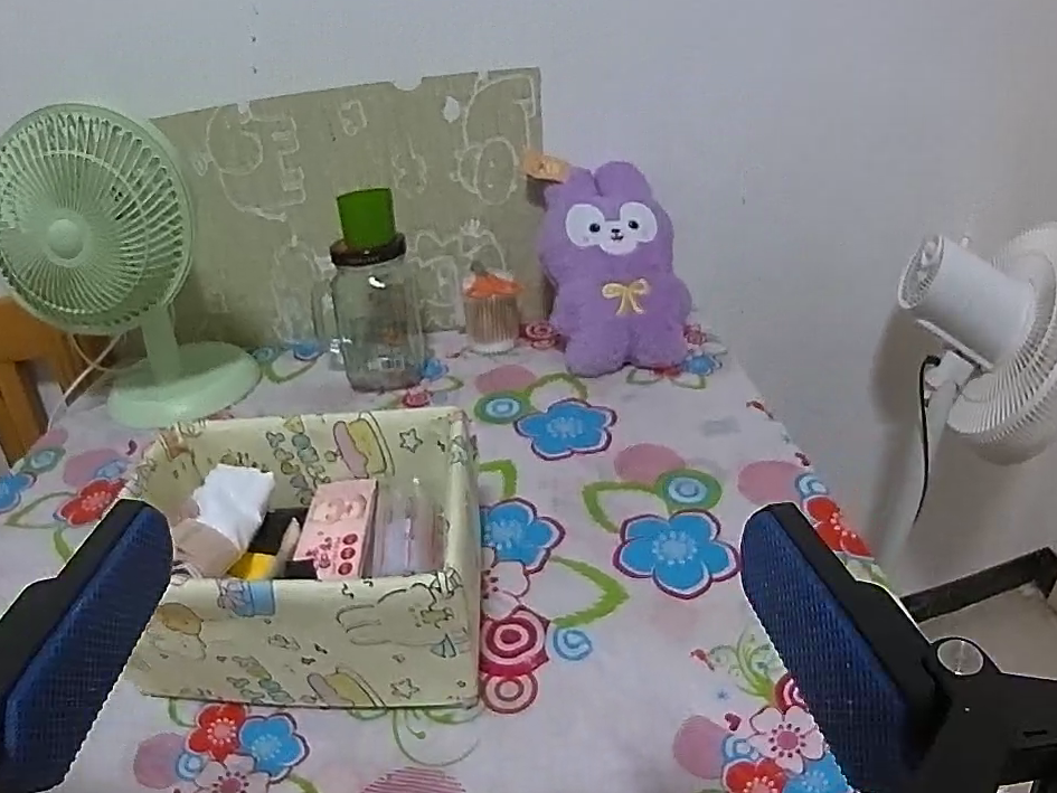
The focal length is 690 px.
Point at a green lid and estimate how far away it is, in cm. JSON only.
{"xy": [369, 224], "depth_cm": 61.6}
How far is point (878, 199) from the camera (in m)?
0.727
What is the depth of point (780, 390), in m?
0.815
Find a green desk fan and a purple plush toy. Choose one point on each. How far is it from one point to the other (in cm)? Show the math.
Green desk fan: at (83, 214), depth ~ 51.0 cm
Purple plush toy: at (605, 234), depth ~ 65.0 cm
Gap in the image plane ~ 45.4 cm
Depth gap = 65.0 - 51.0 = 14.0 cm
Distance = sqrt(gap in the image plane**2 + depth gap**2) = sqrt(45.4**2 + 14.0**2) = 47.5 cm
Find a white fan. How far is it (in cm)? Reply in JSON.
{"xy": [1028, 319], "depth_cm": 55.9}
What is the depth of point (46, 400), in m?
0.832
